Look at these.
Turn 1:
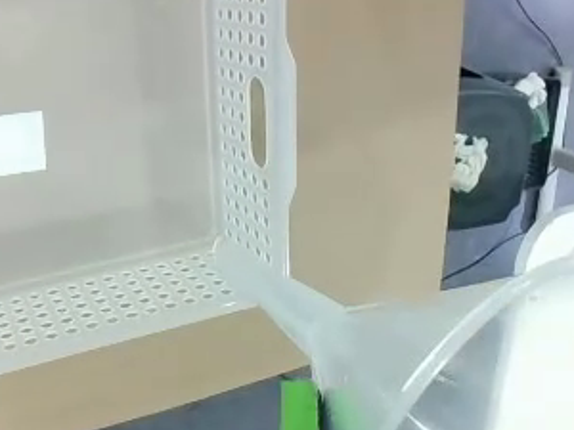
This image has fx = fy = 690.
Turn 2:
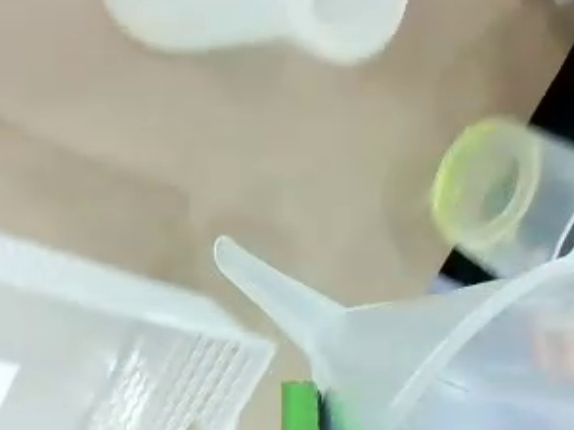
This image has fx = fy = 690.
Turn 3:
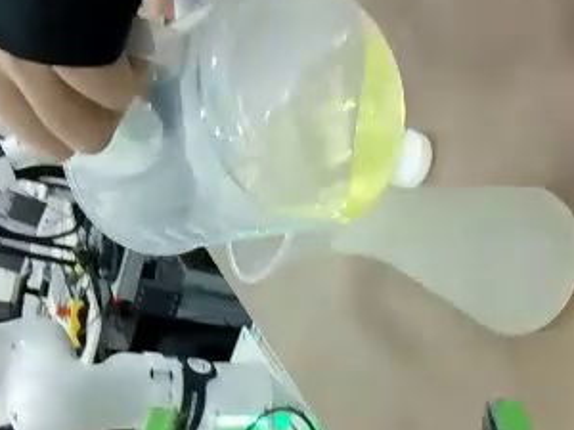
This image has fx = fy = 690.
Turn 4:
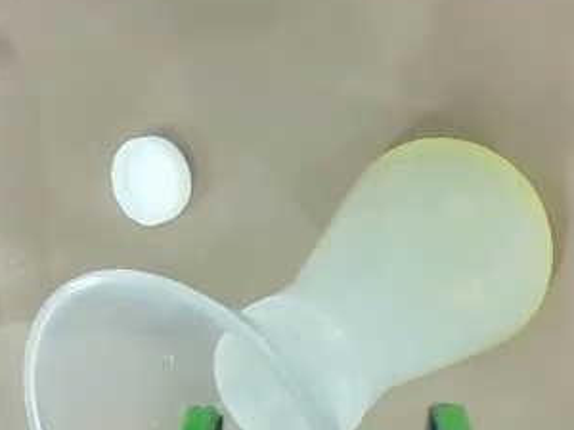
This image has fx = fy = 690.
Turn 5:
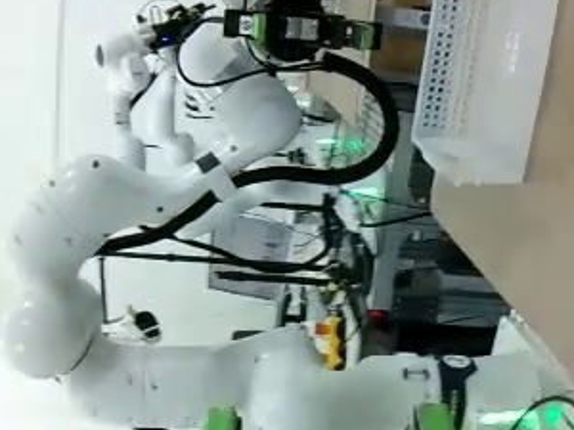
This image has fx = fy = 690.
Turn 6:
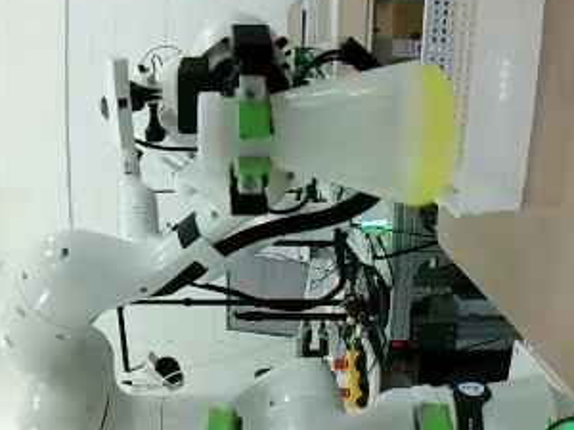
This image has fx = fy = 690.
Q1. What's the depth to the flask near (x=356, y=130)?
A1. 48.3 cm.

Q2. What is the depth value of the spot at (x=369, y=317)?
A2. 218.1 cm.

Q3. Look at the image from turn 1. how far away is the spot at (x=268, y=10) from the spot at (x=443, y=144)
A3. 23.5 cm.

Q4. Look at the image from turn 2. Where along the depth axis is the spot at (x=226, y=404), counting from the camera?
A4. 42.8 cm.

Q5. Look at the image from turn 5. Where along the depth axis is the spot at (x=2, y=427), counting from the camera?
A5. 369.1 cm.

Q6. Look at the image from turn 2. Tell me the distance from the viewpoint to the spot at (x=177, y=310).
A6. 39.6 cm.

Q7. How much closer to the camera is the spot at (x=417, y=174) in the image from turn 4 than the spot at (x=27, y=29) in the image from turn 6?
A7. 413.5 cm.

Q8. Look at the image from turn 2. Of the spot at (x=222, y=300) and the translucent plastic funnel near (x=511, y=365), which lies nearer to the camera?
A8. The translucent plastic funnel near (x=511, y=365).

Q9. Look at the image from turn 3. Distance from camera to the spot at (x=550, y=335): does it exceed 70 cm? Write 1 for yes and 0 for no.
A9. 0

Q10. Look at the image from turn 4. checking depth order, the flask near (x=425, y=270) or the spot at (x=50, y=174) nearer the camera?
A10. The flask near (x=425, y=270).

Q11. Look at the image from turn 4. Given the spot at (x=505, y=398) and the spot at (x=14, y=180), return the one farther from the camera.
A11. The spot at (x=14, y=180).

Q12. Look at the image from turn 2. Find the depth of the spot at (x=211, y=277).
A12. 46.6 cm.

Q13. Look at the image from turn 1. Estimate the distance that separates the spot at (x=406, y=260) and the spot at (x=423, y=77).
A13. 15.3 cm.

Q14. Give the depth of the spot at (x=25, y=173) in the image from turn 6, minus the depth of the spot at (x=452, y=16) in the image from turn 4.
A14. 435.9 cm.

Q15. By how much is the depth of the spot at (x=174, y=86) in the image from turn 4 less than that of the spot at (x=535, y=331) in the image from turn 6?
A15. 28.3 cm.

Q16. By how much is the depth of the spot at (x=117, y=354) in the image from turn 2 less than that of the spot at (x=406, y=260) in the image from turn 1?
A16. 12.0 cm.

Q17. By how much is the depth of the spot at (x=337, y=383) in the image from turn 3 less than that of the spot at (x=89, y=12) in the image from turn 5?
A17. 381.2 cm.

